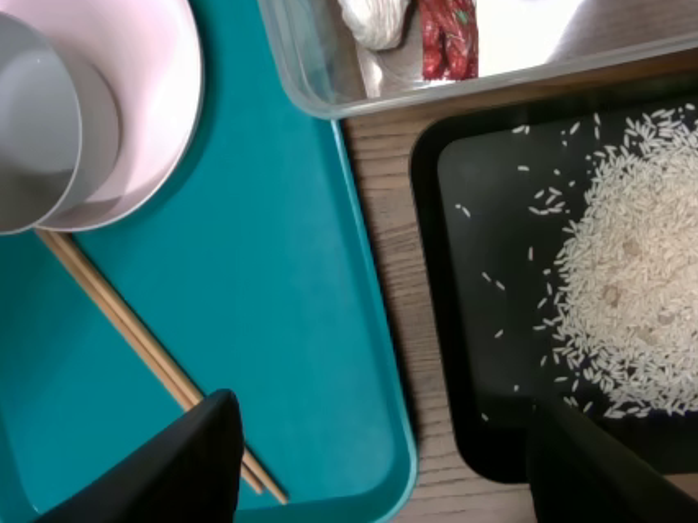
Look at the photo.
the chopstick at [56, 241] distance from viewpoint: 13.2 inches
TCP approach offset of the grey-white bowl at [5, 110]: 10.1 inches
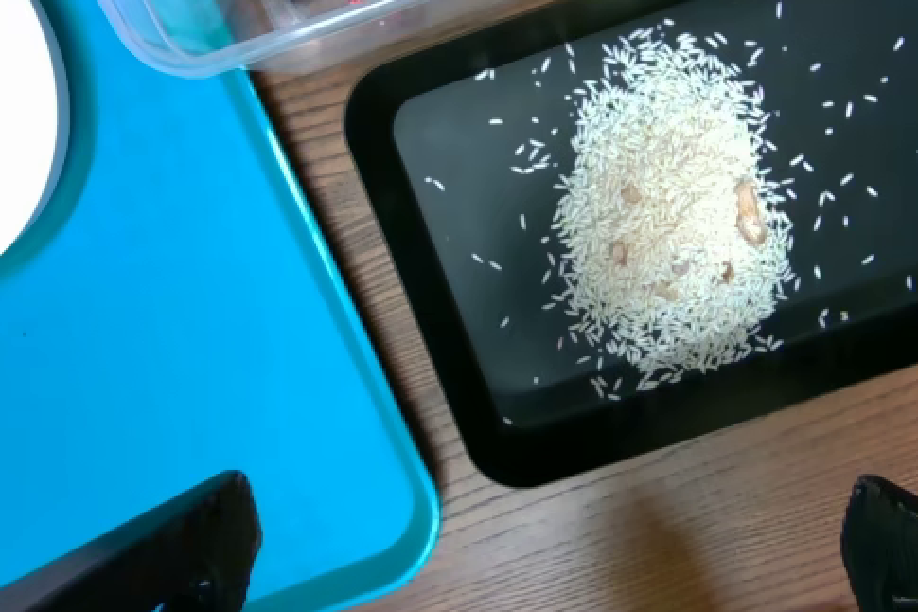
the white plate at [8, 101] distance from viewpoint: 10.3 inches
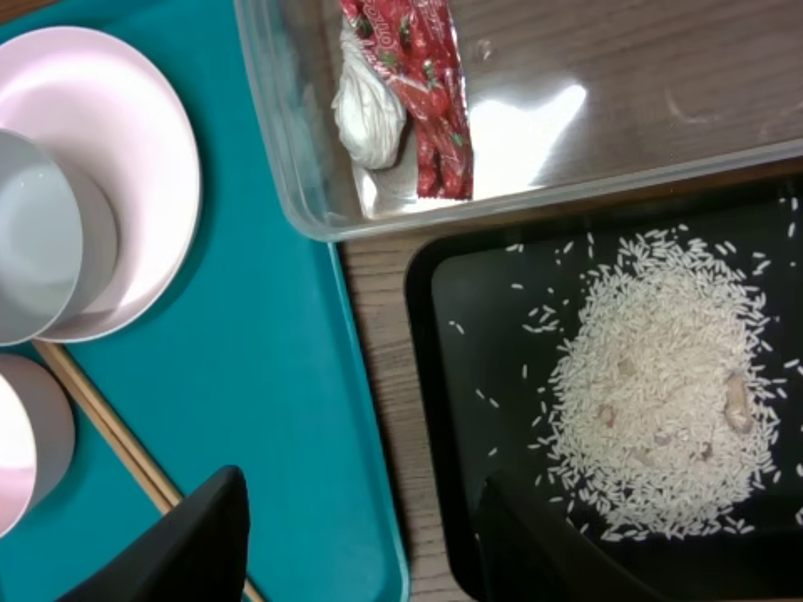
the white plate at [62, 86] distance from viewpoint: 13.1 inches
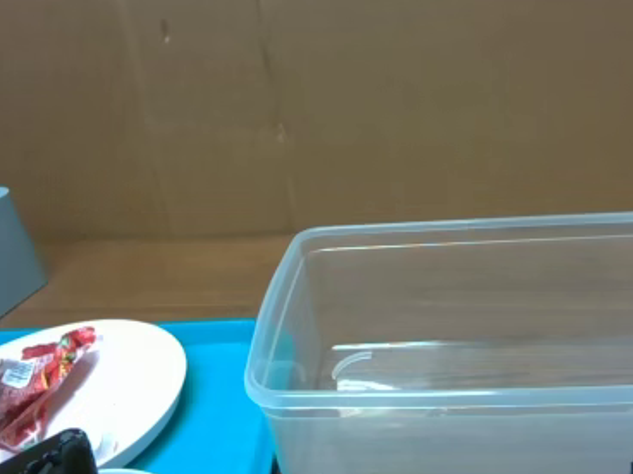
the red wrapper at [30, 376] distance from viewpoint: 15.6 inches
